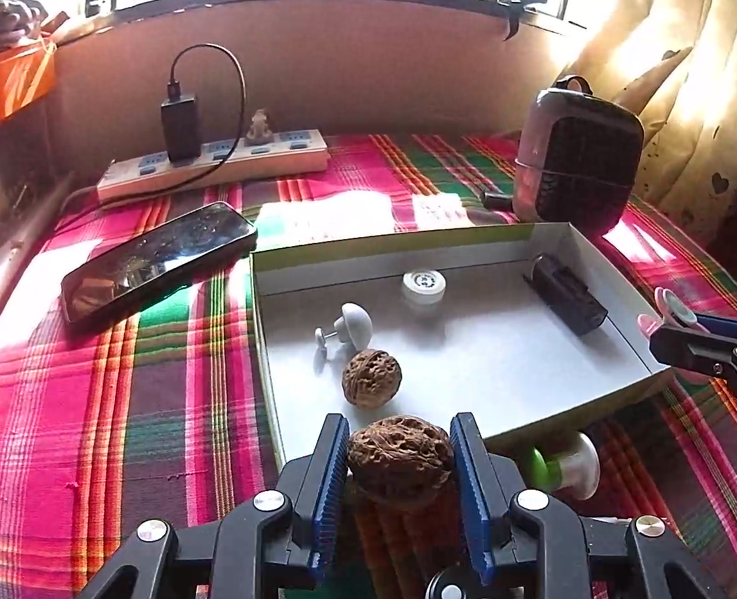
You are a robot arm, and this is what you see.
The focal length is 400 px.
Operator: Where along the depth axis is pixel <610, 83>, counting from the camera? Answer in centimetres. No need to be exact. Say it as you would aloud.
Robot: Forty-seven centimetres
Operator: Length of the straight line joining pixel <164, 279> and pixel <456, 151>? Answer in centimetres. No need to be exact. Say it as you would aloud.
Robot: Thirty-nine centimetres
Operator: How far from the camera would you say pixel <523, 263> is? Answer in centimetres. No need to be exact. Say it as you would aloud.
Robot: Twenty-nine centimetres
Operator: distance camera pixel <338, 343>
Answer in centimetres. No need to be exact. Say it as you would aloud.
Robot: Twenty-two centimetres
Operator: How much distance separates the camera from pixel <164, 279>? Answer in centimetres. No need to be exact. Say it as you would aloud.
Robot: Twenty-five centimetres
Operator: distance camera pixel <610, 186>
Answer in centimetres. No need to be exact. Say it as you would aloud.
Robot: Twenty-nine centimetres
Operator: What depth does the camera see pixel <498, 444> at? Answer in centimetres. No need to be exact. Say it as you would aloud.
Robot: Fifteen centimetres
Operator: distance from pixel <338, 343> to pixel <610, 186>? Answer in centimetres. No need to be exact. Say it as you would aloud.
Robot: Twenty-seven centimetres
